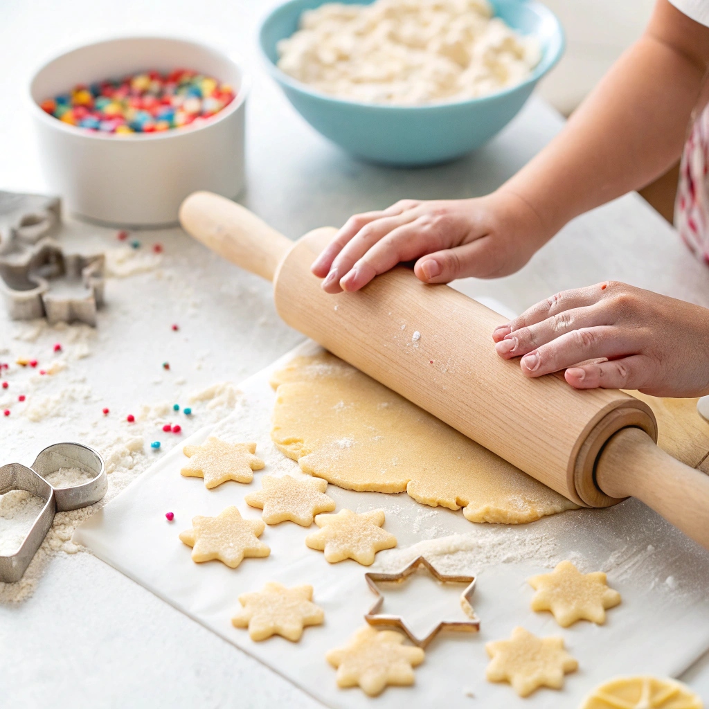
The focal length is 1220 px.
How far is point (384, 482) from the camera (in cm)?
74.1
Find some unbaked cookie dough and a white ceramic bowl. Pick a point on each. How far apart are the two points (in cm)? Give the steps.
Unbaked cookie dough: at (394, 446), depth: about 77.0 cm
White ceramic bowl: at (138, 158), depth: about 93.5 cm
Difference across the image: about 28.3 cm
Depth difference = 93.5 - 77.0 = 16.5 cm
Straight-line distance = sqrt(difference across the image^2 + depth difference^2) = sqrt(28.3^2 + 16.5^2) = 32.8 cm
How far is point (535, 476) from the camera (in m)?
0.736
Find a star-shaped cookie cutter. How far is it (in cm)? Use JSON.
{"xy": [400, 620], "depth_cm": 66.6}
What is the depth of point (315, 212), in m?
1.008
